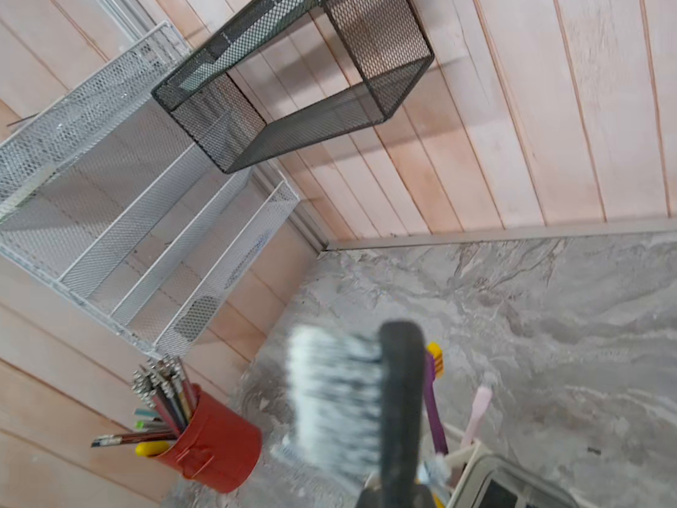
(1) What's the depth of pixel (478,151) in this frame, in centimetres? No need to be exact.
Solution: 55 cm
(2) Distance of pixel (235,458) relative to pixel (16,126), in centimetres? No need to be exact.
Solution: 50 cm
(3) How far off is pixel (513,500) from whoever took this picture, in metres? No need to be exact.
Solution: 0.30 m
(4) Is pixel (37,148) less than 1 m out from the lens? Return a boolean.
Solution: true
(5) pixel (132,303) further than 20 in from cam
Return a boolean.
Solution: true
